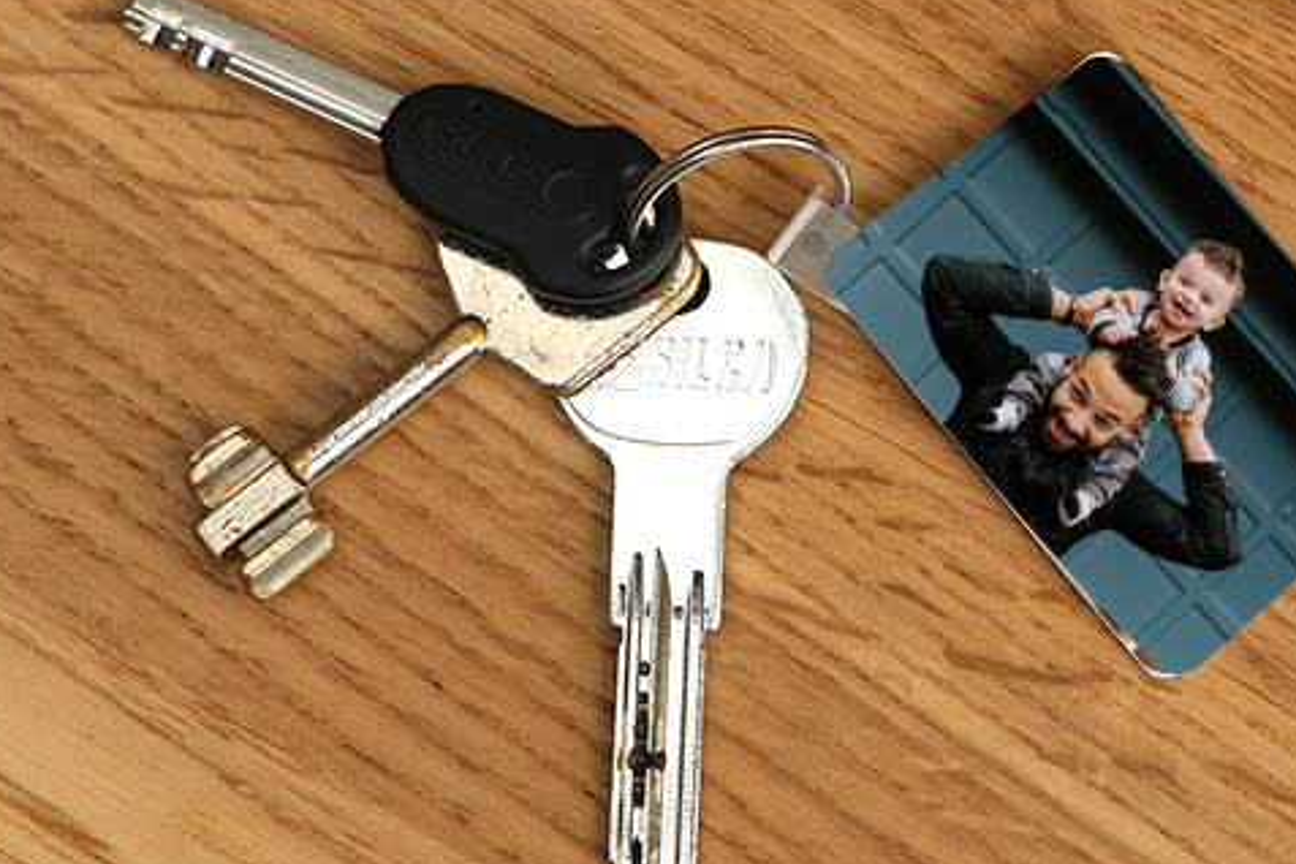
The scene depth at the key with black rubber head at pixel column 460, row 156 is 7.4 in.
The scene depth at the key ring at pixel column 729, row 148 is 7.4 in.
